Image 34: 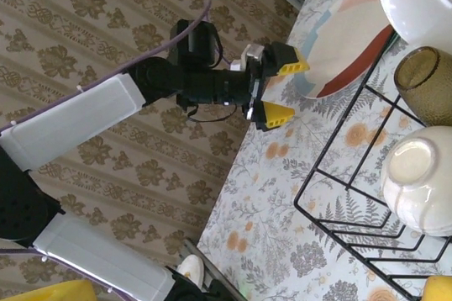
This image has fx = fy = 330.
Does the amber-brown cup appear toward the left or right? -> Right.
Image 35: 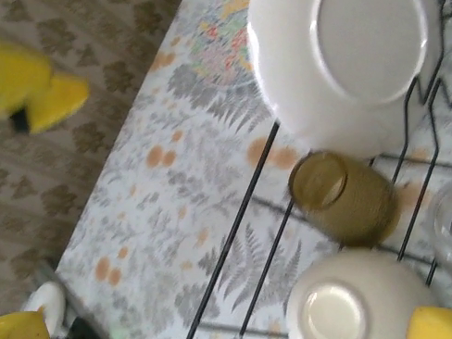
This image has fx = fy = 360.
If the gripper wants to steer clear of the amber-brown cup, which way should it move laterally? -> Left.
